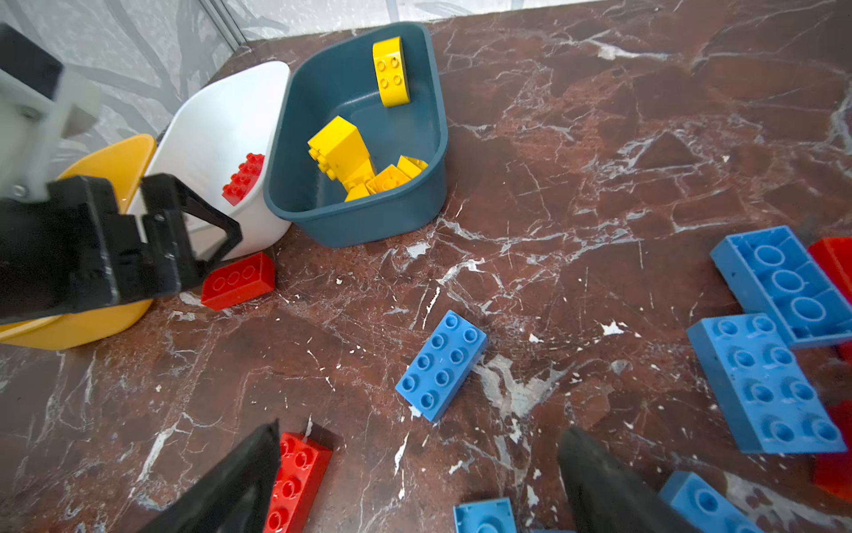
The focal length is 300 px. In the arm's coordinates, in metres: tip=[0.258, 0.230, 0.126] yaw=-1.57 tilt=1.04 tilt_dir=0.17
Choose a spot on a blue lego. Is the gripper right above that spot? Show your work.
Blue lego: at (430, 383)
Where the gripper would land: (463, 452)
Gap right in the picture ≈ -0.016 m
Gap up in the picture ≈ 0.036 m
Picture right, in the arm's axes = (cos(yaw), sin(yaw)) = (cos(-1.57), sin(-1.57)) = (0.001, -1.000)
Picture up, in the arm's axes = (-sin(yaw), cos(yaw)) = (1.000, 0.001)
Move = gap right * picture right + gap up * picture up = -0.016 * (0.001, -1.000) + 0.036 * (1.000, 0.001) = (0.036, 0.016) m
Target = tip + move = (0.258, 0.230) + (0.036, 0.016) = (0.294, 0.246) m
Length of the move = sqrt(0.036^2 + 0.016^2) = 0.039 m
Lined up (within 0.02 m)? 0.039 >= 0.02, so no
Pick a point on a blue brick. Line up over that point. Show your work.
Blue brick: at (767, 261)
Where the gripper would land: (463, 452)
Gap right in the picture ≈ 0.194 m
Gap up in the picture ≈ 0.089 m
Picture right, in the arm's axes = (cos(yaw), sin(yaw)) = (cos(-1.57), sin(-1.57)) = (0.001, -1.000)
Picture up, in the arm's axes = (-sin(yaw), cos(yaw)) = (1.000, 0.001)
Move = gap right * picture right + gap up * picture up = 0.194 * (0.001, -1.000) + 0.089 * (1.000, 0.001) = (0.089, -0.194) m
Target = tip + move = (0.258, 0.230) + (0.089, -0.194) = (0.347, 0.036) m
Length of the move = sqrt(0.089^2 + (-0.194)^2) = 0.213 m
Lined up before moving (within 0.02 m)? 0.213 >= 0.02, so no
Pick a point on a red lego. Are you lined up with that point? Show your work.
Red lego: at (244, 280)
Where the gripper would land: (463, 452)
Gap right in the picture ≈ -0.189 m
Gap up in the picture ≈ 0.133 m
Picture right, in the arm's axes = (cos(yaw), sin(yaw)) = (cos(-1.57), sin(-1.57)) = (0.001, -1.000)
Picture up, in the arm's axes = (-sin(yaw), cos(yaw)) = (1.000, 0.001)
Move = gap right * picture right + gap up * picture up = -0.189 * (0.001, -1.000) + 0.133 * (1.000, 0.001) = (0.133, 0.189) m
Target = tip + move = (0.258, 0.230) + (0.133, 0.189) = (0.391, 0.419) m
Length of the move = sqrt(0.133^2 + 0.189^2) = 0.231 m
Lined up (within 0.02 m)? 0.231 >= 0.02, so no
